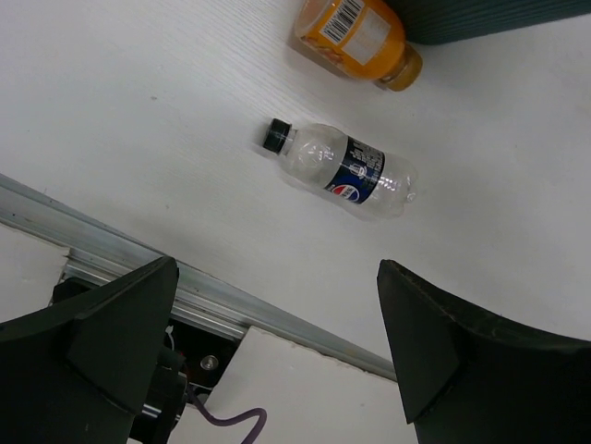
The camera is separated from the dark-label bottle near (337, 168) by 0.334 m.
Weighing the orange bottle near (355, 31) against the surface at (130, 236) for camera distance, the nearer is the orange bottle near (355, 31).
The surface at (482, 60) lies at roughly 0.381 m from the camera.
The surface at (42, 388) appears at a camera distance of 0.070 m.
